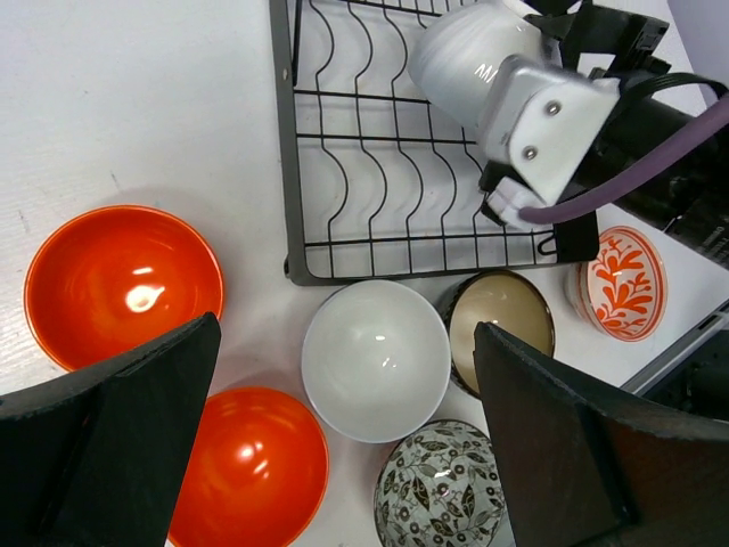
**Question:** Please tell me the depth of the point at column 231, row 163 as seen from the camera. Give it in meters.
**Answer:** Close to 0.360 meters.

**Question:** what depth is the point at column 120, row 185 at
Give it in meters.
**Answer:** 0.329 meters.

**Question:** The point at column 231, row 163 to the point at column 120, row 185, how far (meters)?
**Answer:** Roughly 0.084 meters.

